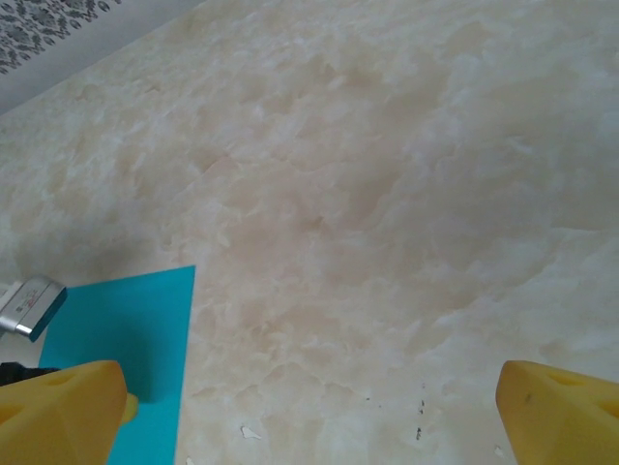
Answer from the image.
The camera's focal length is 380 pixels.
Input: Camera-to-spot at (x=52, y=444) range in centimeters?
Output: 6.9
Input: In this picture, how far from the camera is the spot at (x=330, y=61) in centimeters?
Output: 34.2
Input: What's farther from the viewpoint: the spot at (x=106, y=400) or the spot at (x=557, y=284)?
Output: spot at (x=557, y=284)
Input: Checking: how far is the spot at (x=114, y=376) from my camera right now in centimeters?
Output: 9.0
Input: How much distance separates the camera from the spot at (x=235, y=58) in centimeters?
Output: 40.8
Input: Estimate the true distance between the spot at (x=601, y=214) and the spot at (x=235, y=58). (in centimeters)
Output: 36.1
